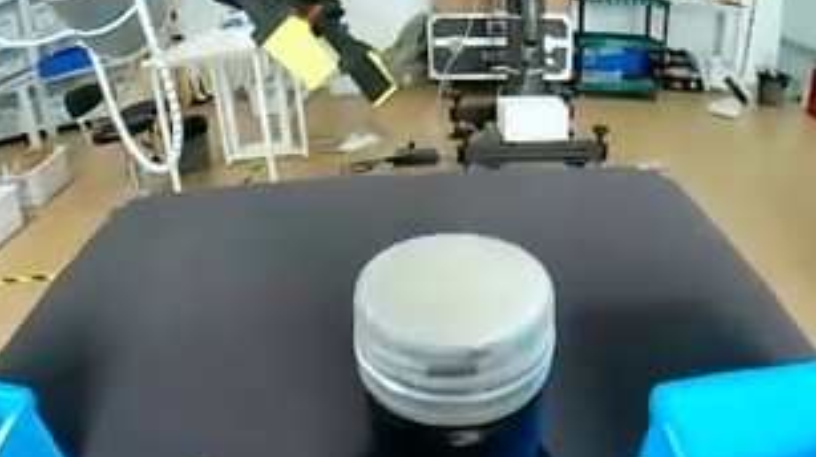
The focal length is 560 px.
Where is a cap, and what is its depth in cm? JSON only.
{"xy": [453, 304], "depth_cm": 10.4}
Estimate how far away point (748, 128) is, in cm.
318.9
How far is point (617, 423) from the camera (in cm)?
33.1
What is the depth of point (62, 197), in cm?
251.7
